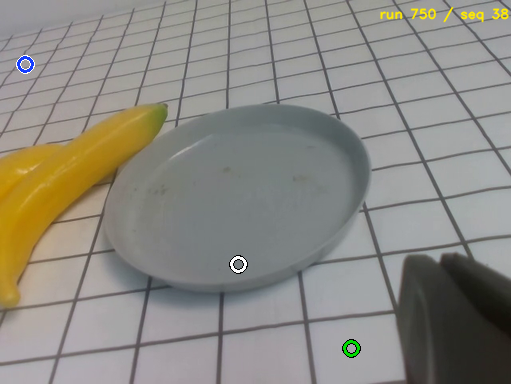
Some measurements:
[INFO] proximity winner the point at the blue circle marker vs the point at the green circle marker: The point at the green circle marker
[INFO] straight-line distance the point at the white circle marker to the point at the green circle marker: 85 millimetres
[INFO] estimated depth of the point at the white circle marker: 293 millimetres
